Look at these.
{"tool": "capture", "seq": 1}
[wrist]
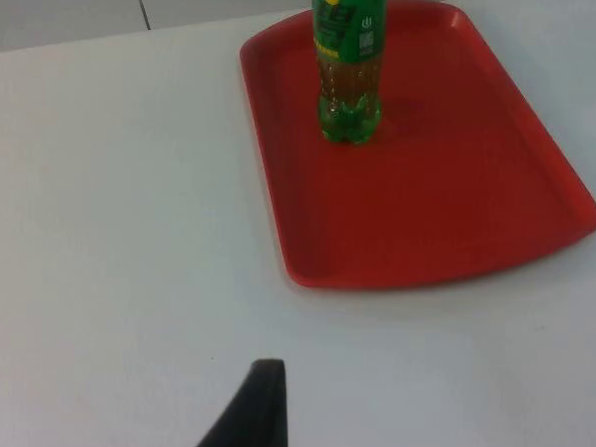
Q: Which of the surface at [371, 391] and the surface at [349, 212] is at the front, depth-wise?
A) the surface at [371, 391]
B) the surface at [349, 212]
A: A)
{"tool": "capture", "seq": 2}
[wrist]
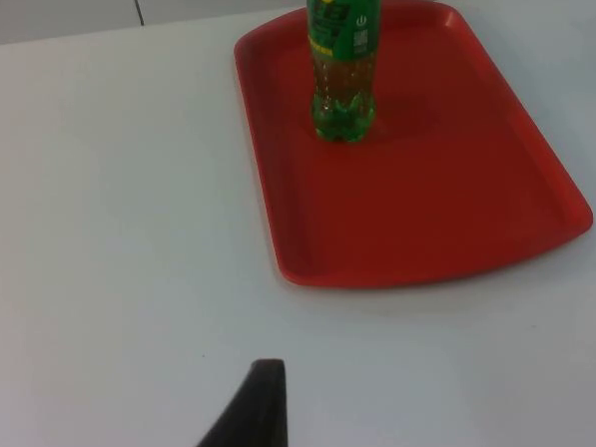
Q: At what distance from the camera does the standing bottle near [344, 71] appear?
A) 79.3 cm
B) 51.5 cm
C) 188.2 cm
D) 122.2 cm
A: B)
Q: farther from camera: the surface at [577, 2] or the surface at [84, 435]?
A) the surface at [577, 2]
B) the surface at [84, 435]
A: A)
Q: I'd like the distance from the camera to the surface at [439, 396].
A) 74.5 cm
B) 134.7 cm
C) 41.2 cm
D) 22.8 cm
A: C)
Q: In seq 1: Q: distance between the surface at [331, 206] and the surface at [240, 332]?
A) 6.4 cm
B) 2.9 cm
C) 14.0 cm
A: C)
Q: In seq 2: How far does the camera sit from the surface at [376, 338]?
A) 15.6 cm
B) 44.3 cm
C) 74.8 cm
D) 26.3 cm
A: B)
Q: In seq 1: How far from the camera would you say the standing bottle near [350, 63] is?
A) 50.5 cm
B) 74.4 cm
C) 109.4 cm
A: A)
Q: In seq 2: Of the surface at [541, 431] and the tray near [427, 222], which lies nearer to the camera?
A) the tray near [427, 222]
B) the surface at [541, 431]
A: B)
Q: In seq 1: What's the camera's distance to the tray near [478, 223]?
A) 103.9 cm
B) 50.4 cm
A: B)
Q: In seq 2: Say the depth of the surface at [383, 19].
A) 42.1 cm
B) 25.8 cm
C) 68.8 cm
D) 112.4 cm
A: C)
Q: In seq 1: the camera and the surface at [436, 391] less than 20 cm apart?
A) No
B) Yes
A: A)
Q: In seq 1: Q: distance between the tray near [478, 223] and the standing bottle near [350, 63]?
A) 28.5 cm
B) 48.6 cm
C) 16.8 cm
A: C)
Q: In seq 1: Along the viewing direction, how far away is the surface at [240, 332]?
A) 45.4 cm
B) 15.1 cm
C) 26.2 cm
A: A)
